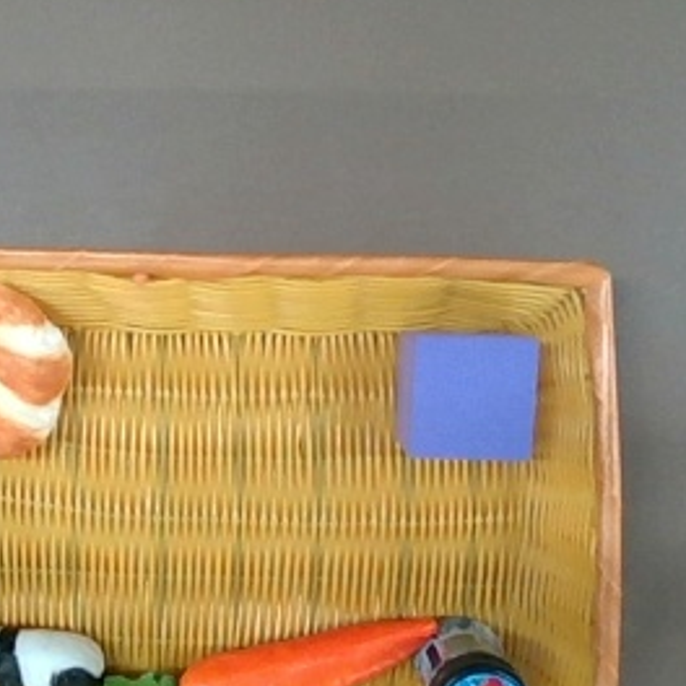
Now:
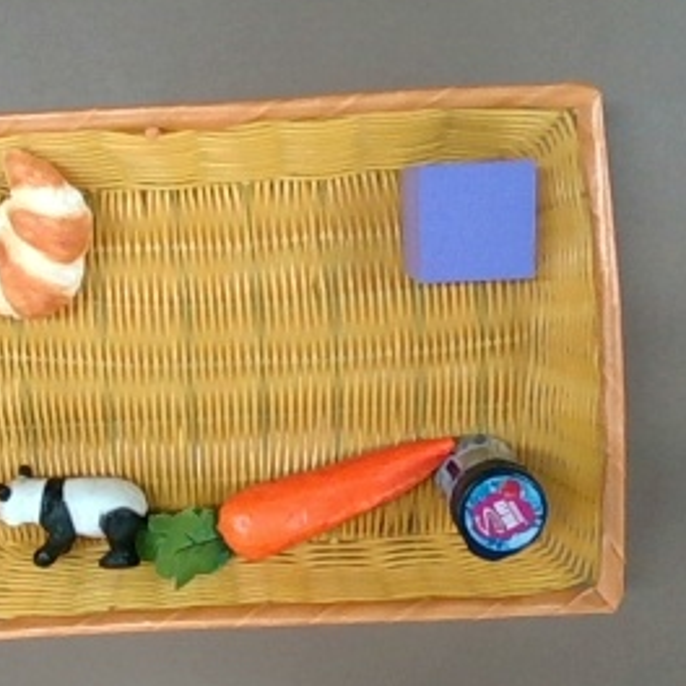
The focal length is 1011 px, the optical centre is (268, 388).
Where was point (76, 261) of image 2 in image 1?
[51, 402]
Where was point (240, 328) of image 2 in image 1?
[219, 484]
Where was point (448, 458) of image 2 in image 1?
[429, 641]
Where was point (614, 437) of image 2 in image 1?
[608, 639]
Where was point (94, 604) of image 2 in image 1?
out of view
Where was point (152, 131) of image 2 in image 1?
[140, 276]
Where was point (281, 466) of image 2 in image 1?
[251, 632]
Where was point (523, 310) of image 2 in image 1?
[519, 488]
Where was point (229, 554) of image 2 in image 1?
out of view
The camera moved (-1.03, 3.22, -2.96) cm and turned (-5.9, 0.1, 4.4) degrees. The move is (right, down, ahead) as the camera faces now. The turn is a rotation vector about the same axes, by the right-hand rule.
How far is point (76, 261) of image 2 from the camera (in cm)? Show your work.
Same point in image 1: (51, 402)
Lens distortion: small
Corrected for the turn = (51, 402) rotated by (5.9, -0.1, -4.4) degrees = (46, 315)
Disparity in y = 315 - 261 = 54 px
Pixels from centre = 315 - 388 = -73 px
Depth = (focal length * move down - pixels from centre * move ahead) / disparity = (1011 * 3.22 - (-73) * (-2.96)) / 54 = (3255.42 - 216.08) / 54 = 3039.34 / 54 = 56.3 cm
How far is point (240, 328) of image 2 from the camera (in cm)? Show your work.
Same point in image 1: (219, 484)
Lens distortion: small
Corrected for the turn = (219, 484) rotated by (5.9, -0.1, -4.4) degrees = (221, 383)
Disparity in y = 383 - 328 = 55 px
Pixels from centre = 383 - 388 = -5 px
Depth = (focal length * move down - pixels from centre * move ahead) / disparity = (1011 * 3.22 - (-5) * (-2.96)) / 55 = (3255.42 - 14.8) / 55 = 3240.62 / 55 = 58.9 cm
